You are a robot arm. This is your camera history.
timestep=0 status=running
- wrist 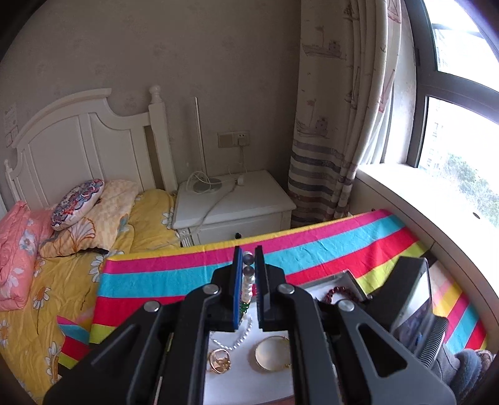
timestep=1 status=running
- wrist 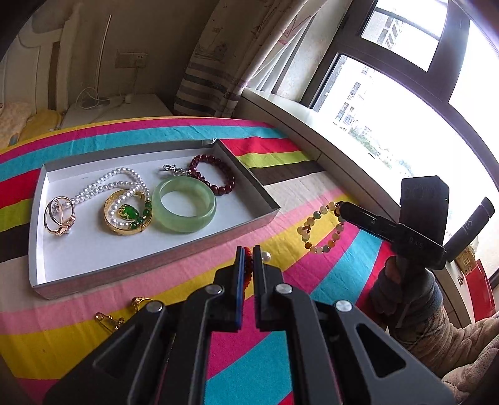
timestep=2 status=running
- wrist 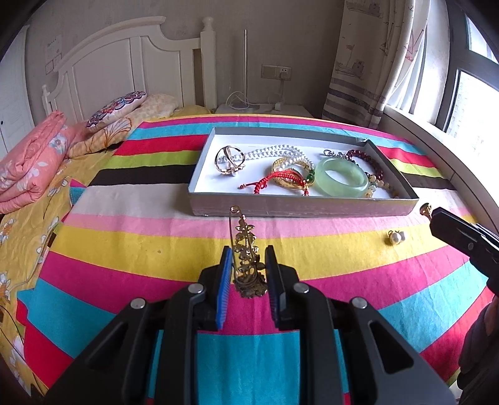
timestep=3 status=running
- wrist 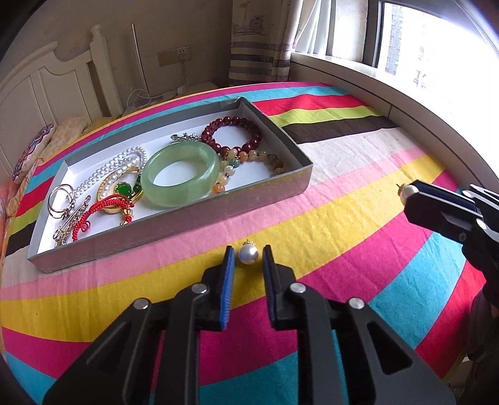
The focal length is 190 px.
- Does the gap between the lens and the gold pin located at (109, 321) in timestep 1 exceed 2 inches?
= Yes
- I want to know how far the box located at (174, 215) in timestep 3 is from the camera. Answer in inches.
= 4.9
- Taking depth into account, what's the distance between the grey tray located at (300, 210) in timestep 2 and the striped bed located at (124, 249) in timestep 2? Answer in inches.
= 7.3
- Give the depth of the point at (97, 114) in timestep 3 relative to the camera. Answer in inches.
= 28.6
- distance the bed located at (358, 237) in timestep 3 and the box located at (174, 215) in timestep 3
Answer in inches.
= 5.6
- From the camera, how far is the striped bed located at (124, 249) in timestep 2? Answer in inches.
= 6.5
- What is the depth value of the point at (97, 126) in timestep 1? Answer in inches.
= 10.6
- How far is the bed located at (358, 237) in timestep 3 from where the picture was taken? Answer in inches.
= 5.4
